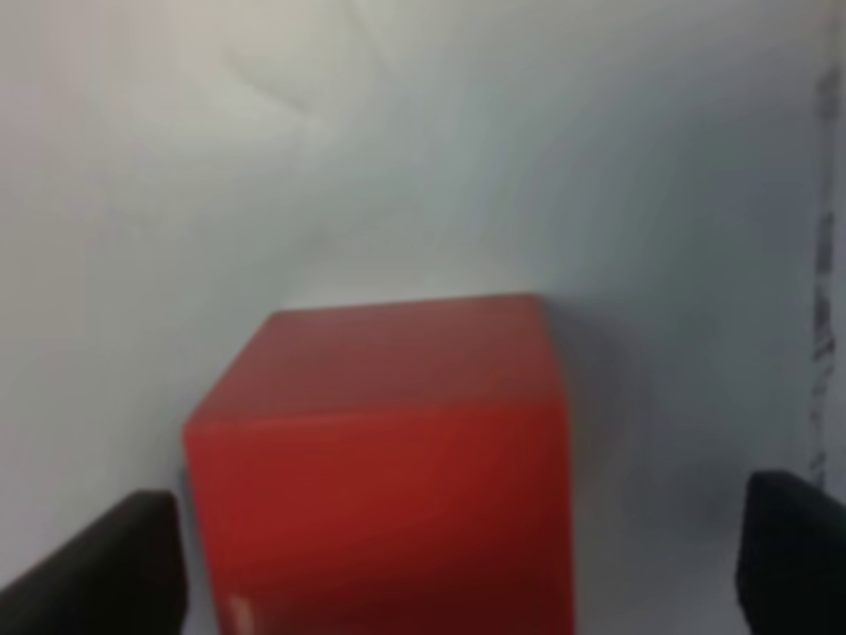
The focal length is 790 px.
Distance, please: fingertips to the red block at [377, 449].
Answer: I estimate 1.5 inches.
